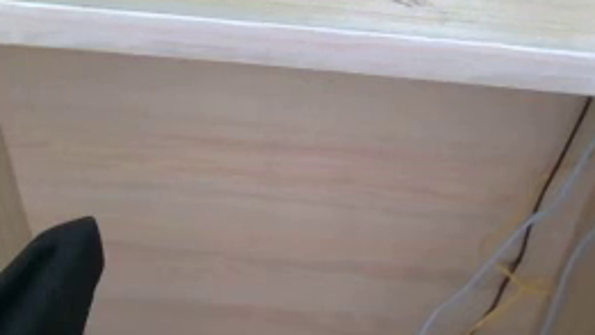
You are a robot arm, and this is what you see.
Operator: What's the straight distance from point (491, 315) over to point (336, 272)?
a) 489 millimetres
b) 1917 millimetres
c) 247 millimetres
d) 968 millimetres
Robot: c
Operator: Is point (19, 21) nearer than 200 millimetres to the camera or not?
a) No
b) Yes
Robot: a
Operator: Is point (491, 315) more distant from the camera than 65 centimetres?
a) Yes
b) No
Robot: a
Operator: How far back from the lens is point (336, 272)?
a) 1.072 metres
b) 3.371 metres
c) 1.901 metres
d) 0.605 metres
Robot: a
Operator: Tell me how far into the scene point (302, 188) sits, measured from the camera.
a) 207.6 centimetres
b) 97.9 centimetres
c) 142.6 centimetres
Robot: b
